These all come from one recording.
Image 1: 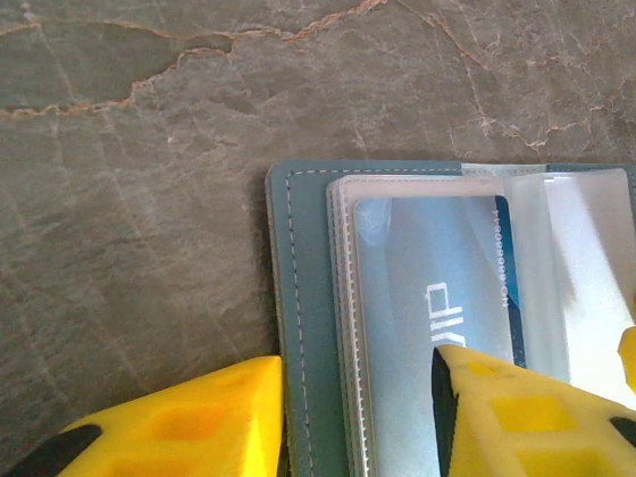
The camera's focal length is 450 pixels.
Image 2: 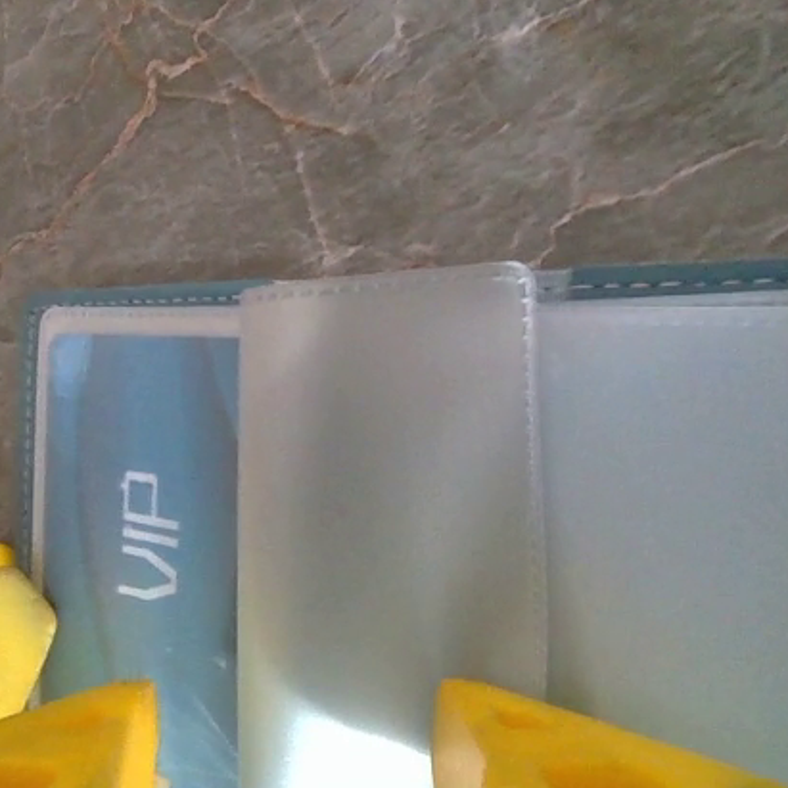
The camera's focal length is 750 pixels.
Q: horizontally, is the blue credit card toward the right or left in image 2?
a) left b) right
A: a) left
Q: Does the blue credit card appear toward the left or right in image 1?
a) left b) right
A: b) right
